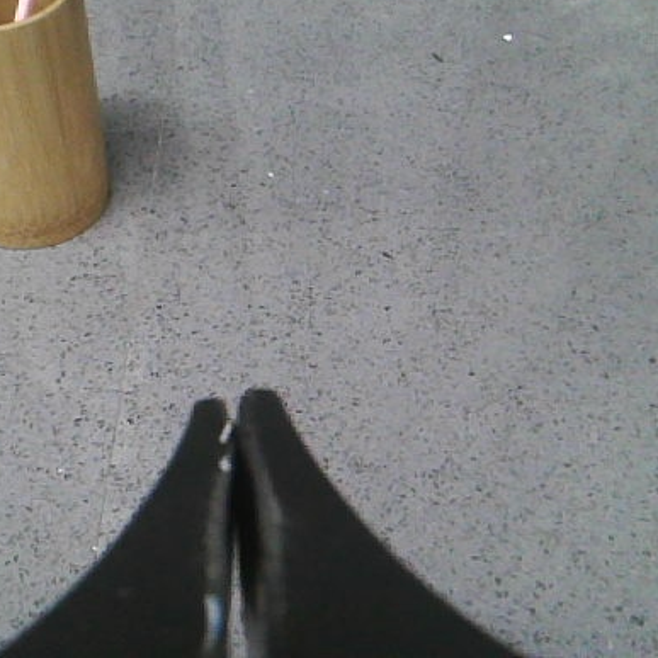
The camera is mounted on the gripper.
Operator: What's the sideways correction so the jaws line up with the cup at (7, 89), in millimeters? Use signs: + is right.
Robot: -94
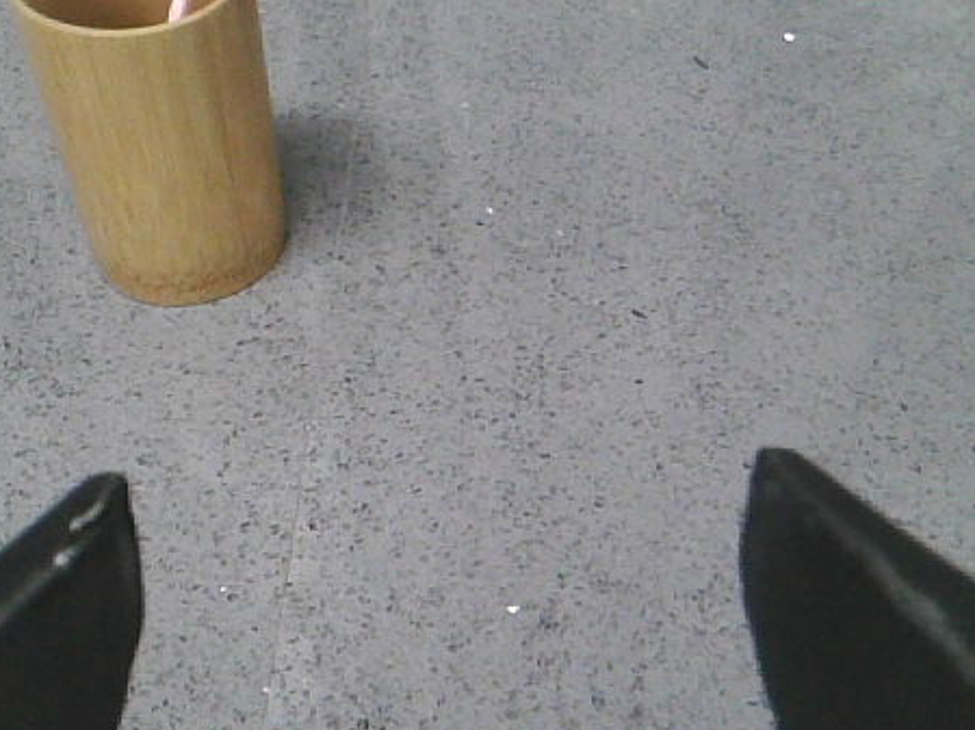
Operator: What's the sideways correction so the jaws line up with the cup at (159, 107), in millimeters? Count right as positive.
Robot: -92
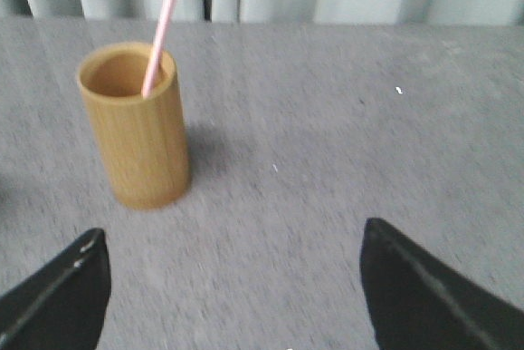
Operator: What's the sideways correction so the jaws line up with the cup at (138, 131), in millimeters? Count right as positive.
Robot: -76
